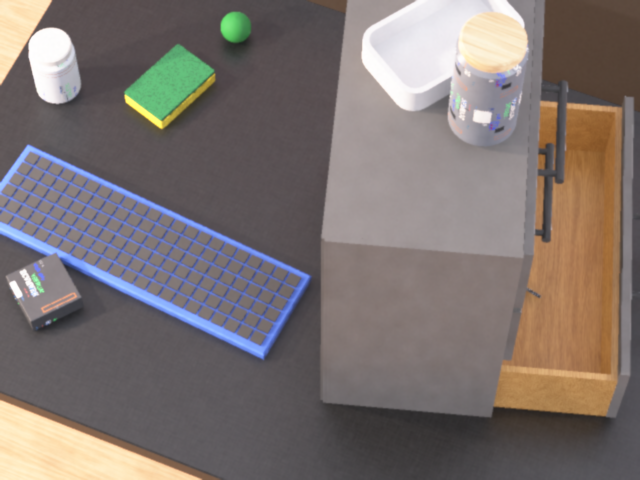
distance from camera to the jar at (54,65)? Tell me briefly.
I'd say 8.0 ft.

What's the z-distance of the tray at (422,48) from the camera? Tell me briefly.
It's roughly 6.7 ft from the lens.

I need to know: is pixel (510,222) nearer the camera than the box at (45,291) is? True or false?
True

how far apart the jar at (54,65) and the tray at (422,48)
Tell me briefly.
~2.0 ft

